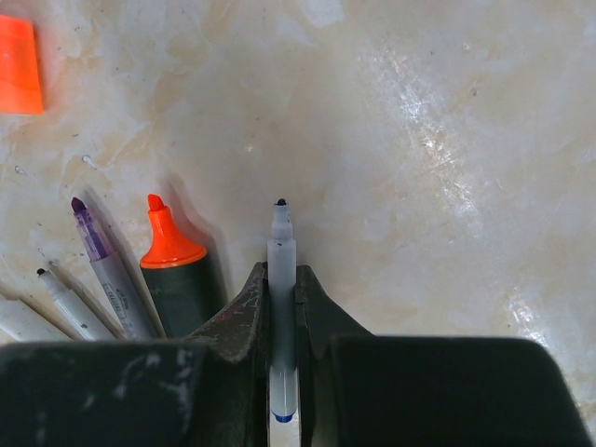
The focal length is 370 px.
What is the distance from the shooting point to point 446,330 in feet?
0.517

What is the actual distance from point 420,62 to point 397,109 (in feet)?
0.055

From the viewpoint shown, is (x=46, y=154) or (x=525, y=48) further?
(x=46, y=154)

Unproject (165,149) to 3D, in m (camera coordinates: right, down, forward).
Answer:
(-0.051, -0.030, 0.139)

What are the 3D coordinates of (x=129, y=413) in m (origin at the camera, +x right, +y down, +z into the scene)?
(-0.014, 0.015, 0.030)

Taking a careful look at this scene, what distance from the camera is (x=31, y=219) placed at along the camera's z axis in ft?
0.502

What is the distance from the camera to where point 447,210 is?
0.460 feet

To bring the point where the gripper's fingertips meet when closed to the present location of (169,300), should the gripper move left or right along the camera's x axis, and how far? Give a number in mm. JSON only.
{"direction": "left", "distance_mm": 47}

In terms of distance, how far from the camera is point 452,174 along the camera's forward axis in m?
0.136

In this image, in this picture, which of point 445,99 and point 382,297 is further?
point 382,297

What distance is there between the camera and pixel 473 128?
0.130m

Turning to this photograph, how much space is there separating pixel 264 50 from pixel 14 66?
0.279 feet

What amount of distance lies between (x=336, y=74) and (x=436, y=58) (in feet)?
0.112

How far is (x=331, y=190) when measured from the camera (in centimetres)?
14.1

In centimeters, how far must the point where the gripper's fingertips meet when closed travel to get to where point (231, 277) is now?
2.5

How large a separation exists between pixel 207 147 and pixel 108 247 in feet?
0.194

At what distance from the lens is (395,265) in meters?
0.149

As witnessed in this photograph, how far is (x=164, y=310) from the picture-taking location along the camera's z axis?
146mm

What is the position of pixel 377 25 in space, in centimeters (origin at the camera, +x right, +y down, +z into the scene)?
(2.7, -6.7, 12.1)

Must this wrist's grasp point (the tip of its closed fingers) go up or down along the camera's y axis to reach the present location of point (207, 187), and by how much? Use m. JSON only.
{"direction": "up", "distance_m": 0.035}

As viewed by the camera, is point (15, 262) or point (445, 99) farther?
point (15, 262)

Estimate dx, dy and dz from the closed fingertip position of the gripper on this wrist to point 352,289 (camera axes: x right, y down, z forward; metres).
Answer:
(0.027, 0.006, 0.005)

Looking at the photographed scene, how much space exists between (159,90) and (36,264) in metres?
0.097

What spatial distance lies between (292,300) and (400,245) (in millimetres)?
50

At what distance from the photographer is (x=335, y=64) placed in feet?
0.412
